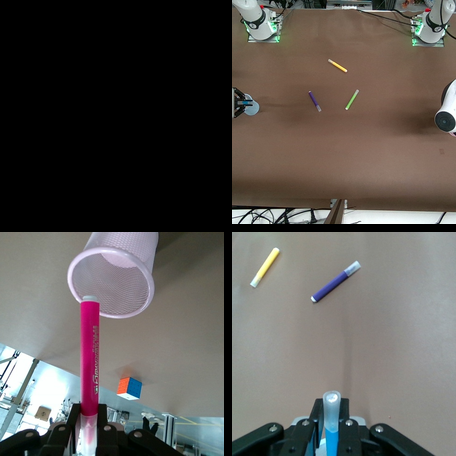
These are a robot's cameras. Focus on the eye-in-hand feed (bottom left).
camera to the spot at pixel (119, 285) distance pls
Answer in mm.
232 millimetres

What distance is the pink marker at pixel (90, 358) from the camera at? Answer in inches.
5 inches

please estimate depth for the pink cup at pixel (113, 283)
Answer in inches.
9 inches

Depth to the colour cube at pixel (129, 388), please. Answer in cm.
63 centimetres

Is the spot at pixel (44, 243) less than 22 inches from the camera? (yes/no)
yes

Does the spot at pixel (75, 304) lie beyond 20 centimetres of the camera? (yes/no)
yes

